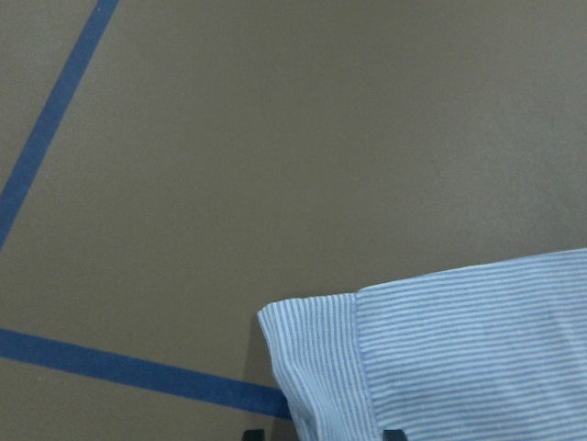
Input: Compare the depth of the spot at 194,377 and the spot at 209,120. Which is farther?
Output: the spot at 209,120
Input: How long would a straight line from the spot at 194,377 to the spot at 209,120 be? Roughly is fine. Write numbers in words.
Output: one hundred fifteen millimetres
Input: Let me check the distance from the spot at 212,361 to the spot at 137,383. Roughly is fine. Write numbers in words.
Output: twenty-nine millimetres
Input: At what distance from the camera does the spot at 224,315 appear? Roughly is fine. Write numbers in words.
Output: one hundred seventy-four millimetres
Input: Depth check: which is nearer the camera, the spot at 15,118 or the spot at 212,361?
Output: the spot at 212,361
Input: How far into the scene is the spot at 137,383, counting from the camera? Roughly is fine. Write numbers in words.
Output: one hundred sixty-two millimetres
